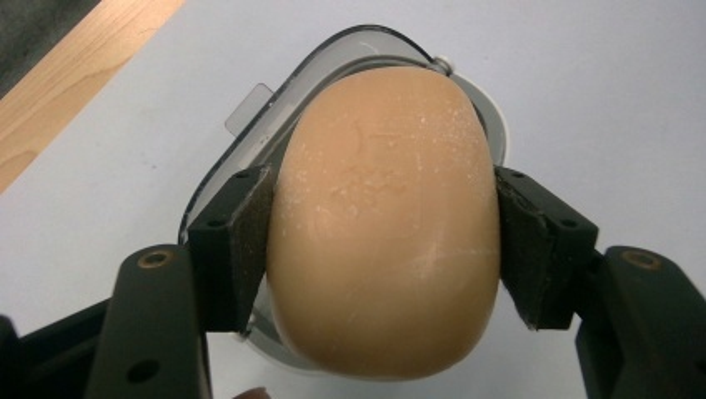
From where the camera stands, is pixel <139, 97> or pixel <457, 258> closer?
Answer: pixel <457, 258>
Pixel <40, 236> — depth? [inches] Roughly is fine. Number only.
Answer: 7
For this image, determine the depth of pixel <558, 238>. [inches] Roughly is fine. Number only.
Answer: 3
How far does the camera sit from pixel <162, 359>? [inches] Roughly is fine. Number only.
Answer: 2
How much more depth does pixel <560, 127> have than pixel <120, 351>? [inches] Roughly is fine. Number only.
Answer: 5
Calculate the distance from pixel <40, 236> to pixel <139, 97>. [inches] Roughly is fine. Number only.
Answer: 3
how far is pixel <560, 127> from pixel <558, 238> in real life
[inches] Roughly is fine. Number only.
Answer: 5
